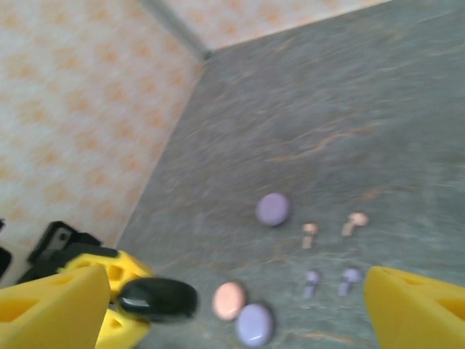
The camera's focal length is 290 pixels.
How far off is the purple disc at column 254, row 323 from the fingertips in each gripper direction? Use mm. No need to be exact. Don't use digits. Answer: Right twenty-four millimetres, down two hundred fifty-five millimetres, forward one hundred sixty-eight millimetres
